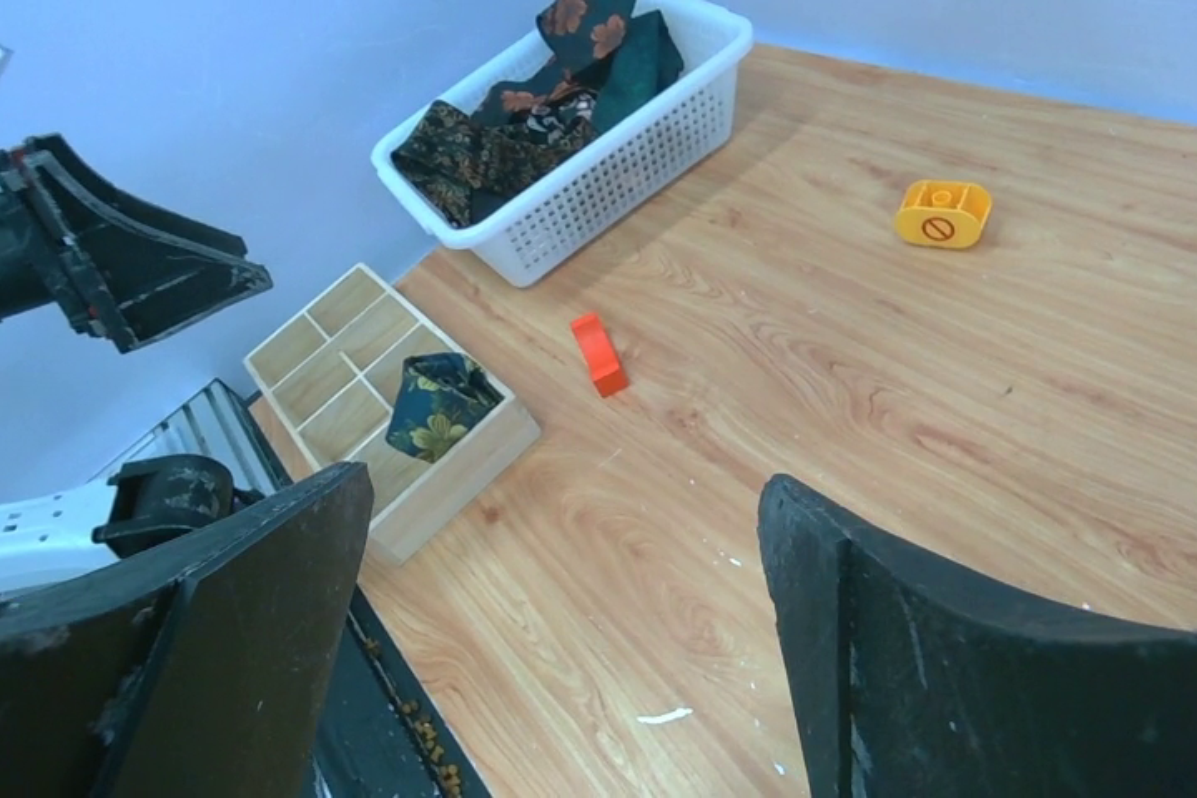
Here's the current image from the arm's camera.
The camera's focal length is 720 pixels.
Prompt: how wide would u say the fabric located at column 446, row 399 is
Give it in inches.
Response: 2.6 in

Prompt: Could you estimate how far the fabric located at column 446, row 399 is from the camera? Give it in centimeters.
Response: 53.7 cm

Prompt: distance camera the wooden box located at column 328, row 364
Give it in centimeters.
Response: 70.5 cm

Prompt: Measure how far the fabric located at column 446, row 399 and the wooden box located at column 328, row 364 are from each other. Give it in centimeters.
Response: 22.8 cm

